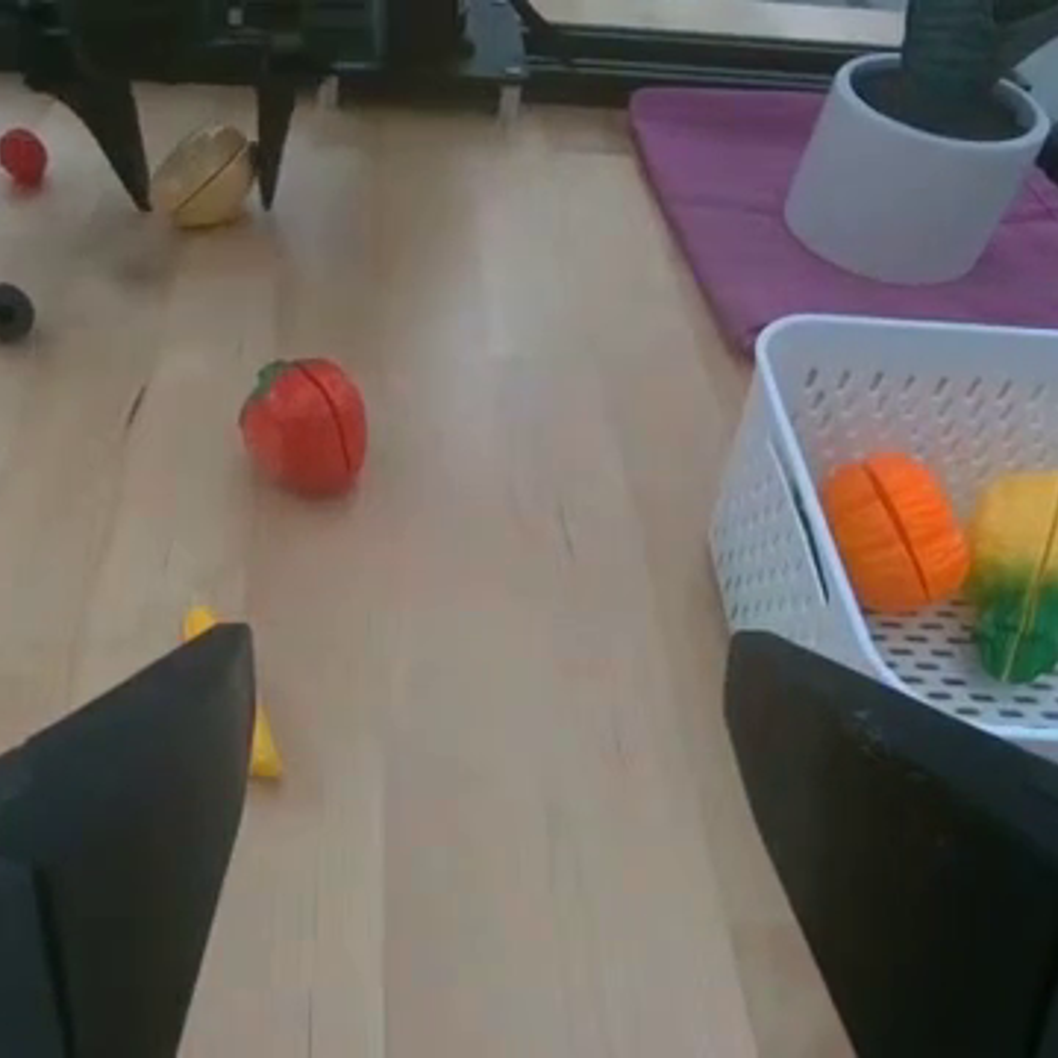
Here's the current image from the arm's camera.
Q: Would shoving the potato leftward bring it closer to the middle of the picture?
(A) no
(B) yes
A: A
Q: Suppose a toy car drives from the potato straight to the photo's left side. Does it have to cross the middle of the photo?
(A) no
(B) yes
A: A
